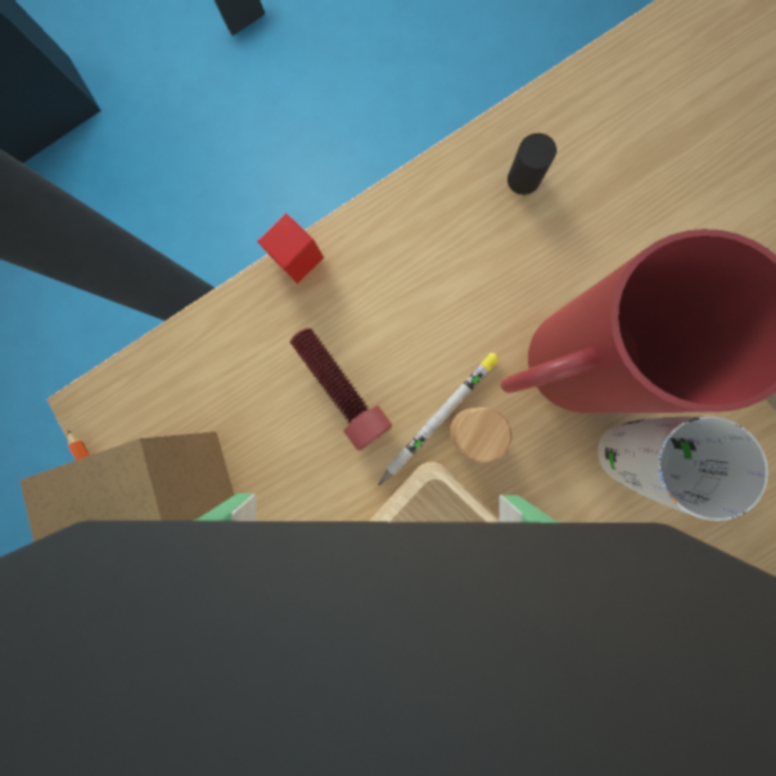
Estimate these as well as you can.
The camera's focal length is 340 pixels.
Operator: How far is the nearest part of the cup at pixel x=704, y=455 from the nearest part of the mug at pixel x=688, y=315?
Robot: about 0.8 centimeters
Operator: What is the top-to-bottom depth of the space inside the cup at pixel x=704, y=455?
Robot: about 6.0 centimeters
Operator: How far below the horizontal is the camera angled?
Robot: about 84°
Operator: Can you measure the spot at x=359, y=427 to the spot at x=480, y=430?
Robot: about 7.7 centimeters
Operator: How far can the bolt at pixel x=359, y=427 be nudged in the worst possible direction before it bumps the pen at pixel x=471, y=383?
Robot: about 1.7 centimeters
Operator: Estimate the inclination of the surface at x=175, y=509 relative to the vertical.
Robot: about 0°
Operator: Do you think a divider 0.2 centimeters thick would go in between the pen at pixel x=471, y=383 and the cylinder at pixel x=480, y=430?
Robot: yes
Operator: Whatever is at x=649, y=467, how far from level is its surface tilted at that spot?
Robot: about 89°
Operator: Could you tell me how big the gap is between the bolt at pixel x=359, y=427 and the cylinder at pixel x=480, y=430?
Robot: about 4.2 centimeters
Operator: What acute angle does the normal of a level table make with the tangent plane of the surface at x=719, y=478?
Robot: about 2°
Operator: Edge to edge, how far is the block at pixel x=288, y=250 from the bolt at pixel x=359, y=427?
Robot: about 4.2 centimeters
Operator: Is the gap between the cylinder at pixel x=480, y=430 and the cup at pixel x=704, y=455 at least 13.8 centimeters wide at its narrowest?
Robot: no
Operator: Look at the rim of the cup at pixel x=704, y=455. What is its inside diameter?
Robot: about 5.0 centimeters
